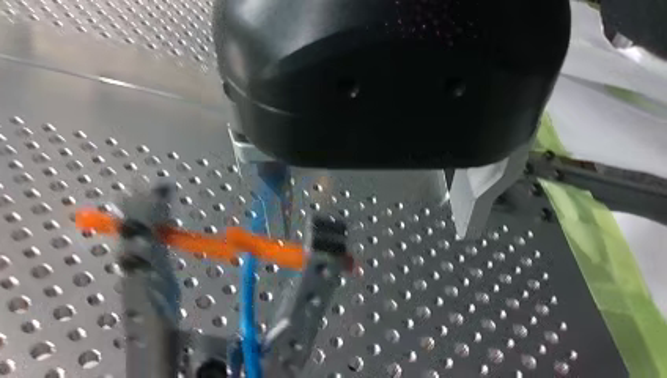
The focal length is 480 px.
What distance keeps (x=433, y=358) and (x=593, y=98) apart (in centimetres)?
47.1

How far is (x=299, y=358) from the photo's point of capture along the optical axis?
0.08 m

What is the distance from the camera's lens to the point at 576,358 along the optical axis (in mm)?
277

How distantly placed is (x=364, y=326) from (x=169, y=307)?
0.19 m

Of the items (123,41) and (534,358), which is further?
(123,41)

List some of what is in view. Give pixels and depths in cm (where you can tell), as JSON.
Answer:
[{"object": "fork clip", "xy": [153, 266], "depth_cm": 6.9}, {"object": "blue cable", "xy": [250, 307]}]

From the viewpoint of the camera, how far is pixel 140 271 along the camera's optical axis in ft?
0.23

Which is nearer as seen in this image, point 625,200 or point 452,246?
point 452,246

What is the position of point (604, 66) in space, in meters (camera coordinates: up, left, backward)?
(0.207, -0.402, -0.725)

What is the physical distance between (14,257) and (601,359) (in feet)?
1.06

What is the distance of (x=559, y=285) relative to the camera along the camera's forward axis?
0.32 m

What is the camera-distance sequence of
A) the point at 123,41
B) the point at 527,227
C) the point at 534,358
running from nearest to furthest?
1. the point at 534,358
2. the point at 527,227
3. the point at 123,41

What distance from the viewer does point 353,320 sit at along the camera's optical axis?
0.850ft

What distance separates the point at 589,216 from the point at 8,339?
1.267ft

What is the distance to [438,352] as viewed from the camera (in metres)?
0.26

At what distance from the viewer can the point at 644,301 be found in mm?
329

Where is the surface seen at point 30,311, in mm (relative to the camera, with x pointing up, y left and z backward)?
(-49, 141, -220)

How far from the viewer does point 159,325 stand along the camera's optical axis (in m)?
0.08
